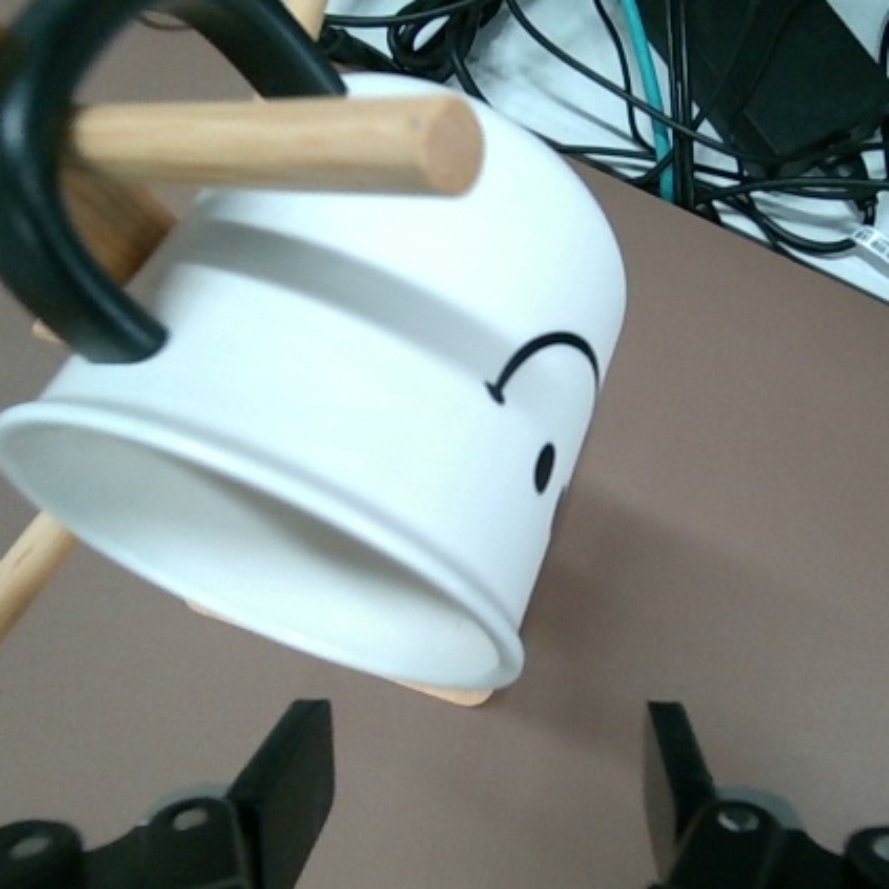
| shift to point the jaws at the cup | 0.019 metres left; 0.071 metres up |
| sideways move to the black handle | 0.052 metres left |
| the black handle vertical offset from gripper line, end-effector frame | 0.111 metres up |
